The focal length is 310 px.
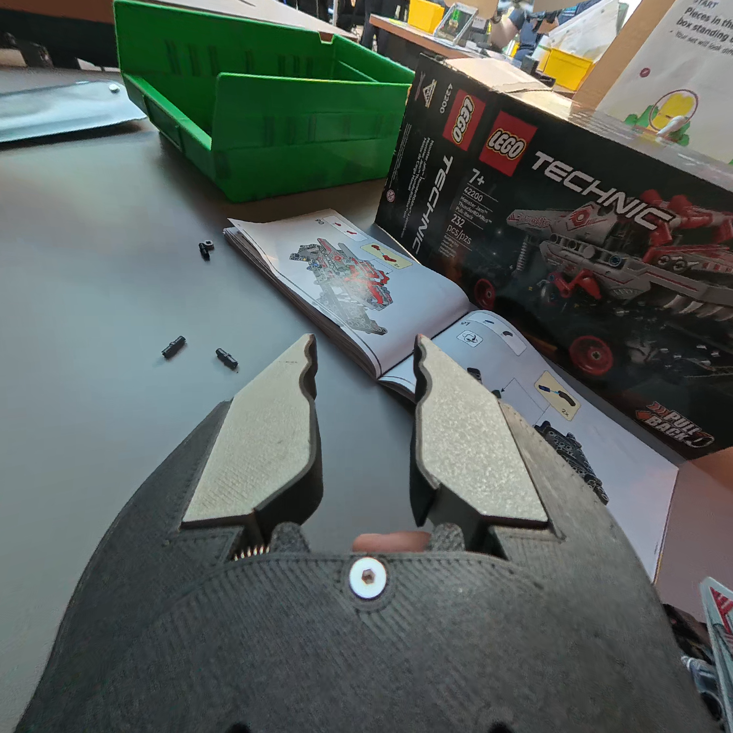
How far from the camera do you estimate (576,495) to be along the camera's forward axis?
2.65 inches

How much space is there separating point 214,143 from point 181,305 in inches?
5.78

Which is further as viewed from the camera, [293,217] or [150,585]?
[293,217]

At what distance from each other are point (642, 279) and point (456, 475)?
216 millimetres

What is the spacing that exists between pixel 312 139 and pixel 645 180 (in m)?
0.282

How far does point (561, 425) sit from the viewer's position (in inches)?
8.80

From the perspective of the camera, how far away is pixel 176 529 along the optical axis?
6.0 cm

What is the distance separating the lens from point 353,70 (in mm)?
440

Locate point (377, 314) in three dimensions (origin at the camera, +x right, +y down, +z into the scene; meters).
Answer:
(0.009, -0.039, 0.232)

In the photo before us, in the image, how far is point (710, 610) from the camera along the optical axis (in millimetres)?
99

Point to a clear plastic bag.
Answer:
[59,106]

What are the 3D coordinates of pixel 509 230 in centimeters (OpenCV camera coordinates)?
(11.1, -10.6, 24.0)

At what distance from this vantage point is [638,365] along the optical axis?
0.221m

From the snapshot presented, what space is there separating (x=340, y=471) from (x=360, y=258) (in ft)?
0.636

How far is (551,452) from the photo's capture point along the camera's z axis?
0.255 feet

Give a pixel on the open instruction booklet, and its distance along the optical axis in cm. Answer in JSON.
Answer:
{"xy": [349, 278], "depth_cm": 25.7}

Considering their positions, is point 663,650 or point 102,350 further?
point 102,350

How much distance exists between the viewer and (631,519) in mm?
191

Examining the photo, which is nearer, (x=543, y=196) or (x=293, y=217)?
(x=543, y=196)
